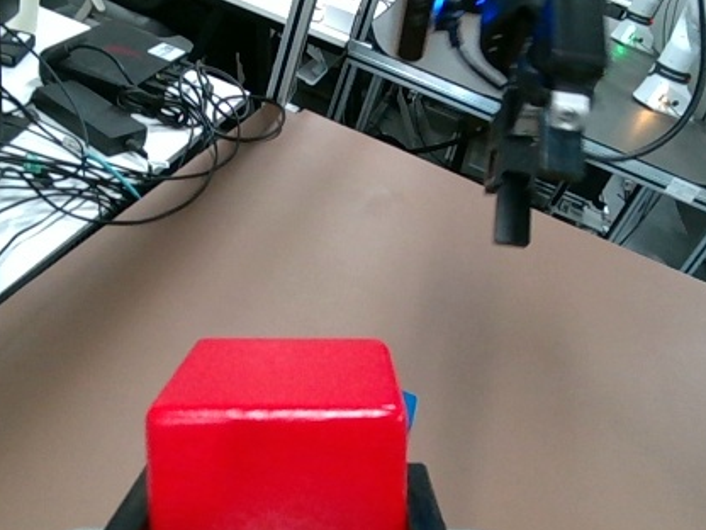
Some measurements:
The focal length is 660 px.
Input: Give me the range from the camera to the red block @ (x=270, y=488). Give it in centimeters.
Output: 12 cm.
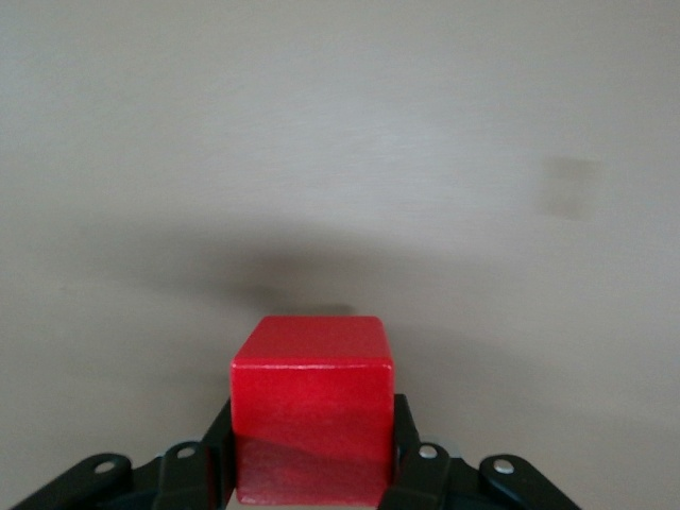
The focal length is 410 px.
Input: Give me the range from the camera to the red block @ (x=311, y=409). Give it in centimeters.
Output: 12 cm.
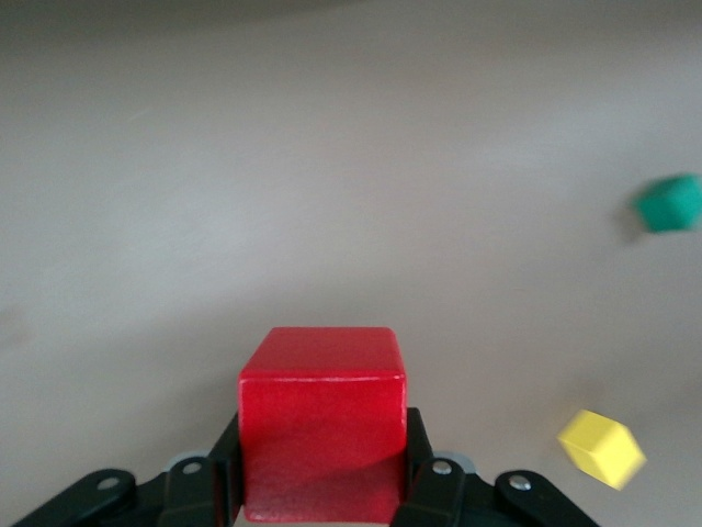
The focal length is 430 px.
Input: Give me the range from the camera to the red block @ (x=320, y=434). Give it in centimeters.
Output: 12 cm.
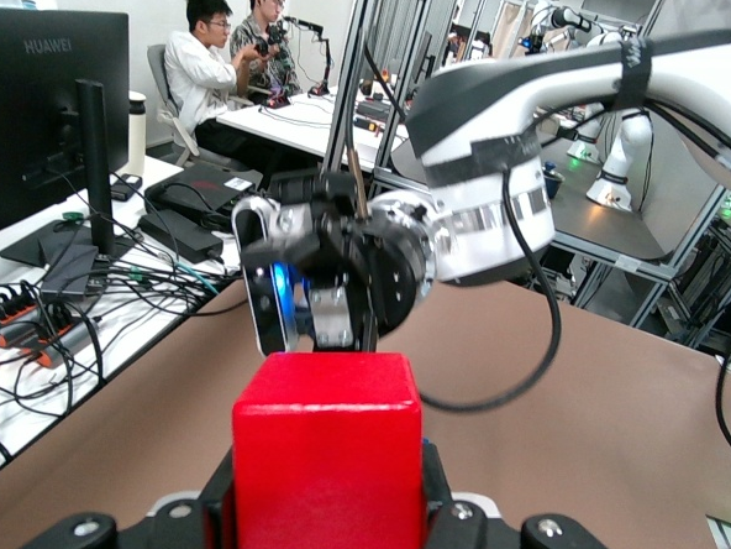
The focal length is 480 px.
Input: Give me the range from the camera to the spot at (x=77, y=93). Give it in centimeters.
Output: 85 cm.
